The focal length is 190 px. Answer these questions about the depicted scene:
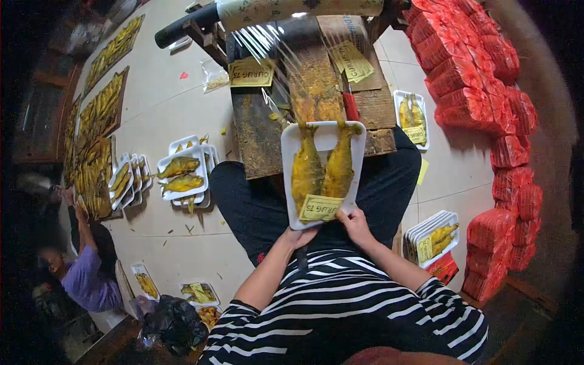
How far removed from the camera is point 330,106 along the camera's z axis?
0.33 meters

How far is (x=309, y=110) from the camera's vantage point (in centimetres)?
32.9

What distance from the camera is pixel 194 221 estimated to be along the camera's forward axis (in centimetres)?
62.3

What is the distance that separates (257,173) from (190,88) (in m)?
0.54

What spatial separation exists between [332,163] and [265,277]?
27.2 cm

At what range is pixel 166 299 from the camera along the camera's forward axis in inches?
25.35

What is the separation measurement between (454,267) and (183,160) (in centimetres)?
126.0

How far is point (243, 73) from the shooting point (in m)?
0.34

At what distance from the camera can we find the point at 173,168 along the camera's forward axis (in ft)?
1.70

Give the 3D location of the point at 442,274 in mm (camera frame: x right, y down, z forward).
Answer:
(674, 410, 601)

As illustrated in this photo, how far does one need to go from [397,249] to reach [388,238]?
18.4cm

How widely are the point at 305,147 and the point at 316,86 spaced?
0.428ft

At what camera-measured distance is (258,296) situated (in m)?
0.34

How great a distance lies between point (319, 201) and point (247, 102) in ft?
0.87

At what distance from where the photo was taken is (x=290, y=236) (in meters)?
0.40

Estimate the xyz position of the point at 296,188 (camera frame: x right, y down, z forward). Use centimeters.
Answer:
(-0.2, 0.3, 34.1)

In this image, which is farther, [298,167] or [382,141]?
[382,141]

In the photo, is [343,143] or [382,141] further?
[382,141]

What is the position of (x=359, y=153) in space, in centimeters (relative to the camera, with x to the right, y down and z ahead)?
(11.4, -6.0, 32.7)

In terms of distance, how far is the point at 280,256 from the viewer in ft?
1.28
